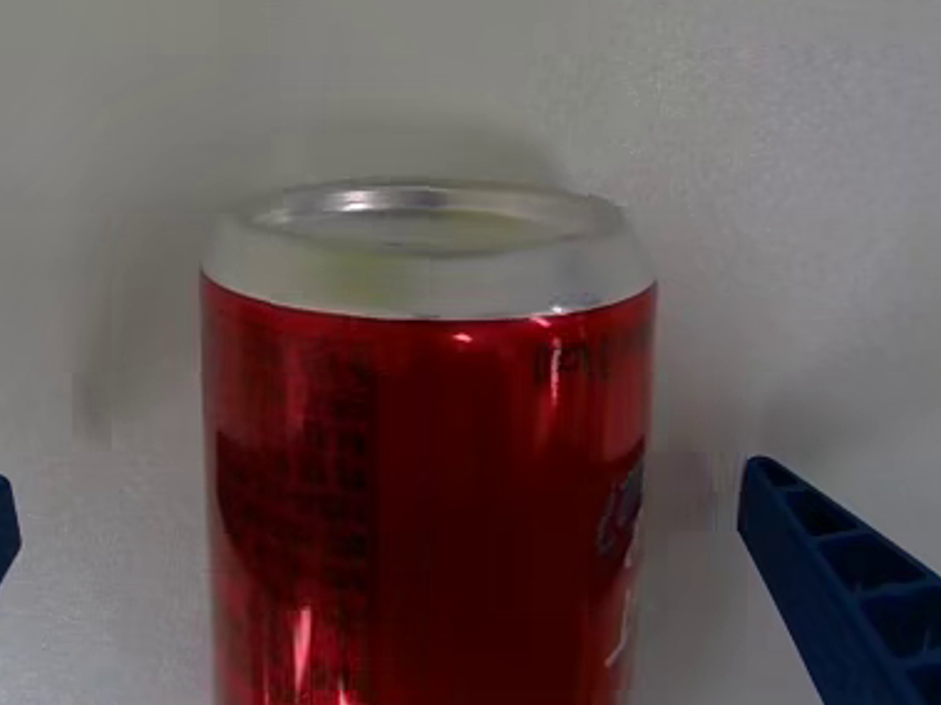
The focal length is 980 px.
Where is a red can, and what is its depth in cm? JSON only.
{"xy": [428, 589], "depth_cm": 9.7}
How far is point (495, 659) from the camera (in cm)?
9.9
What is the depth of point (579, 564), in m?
0.100
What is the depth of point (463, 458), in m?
0.094
